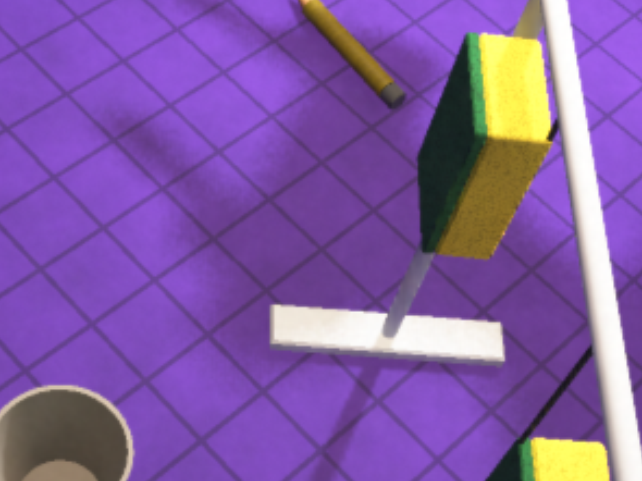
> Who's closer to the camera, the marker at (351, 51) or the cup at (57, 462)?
the cup
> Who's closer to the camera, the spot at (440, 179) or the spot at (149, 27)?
the spot at (440, 179)
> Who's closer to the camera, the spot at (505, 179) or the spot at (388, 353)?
the spot at (505, 179)
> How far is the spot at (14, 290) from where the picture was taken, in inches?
31.6 inches
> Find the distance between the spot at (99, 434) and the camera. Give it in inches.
27.9 inches
